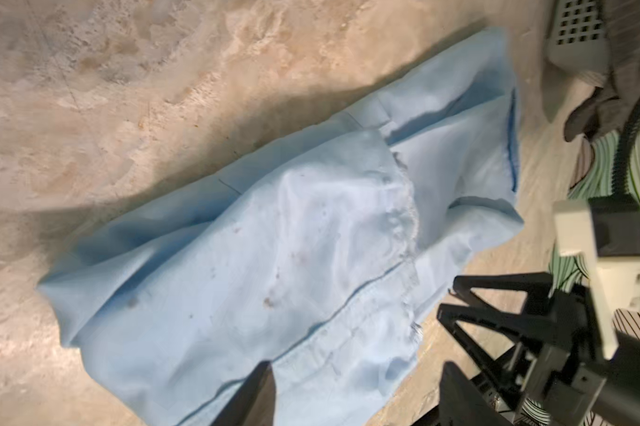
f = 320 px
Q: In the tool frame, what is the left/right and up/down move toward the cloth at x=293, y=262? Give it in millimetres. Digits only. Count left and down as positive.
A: (38, 37)
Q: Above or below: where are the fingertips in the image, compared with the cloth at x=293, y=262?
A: below
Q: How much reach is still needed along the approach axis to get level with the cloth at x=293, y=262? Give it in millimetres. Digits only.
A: 99
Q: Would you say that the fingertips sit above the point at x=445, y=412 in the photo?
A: yes
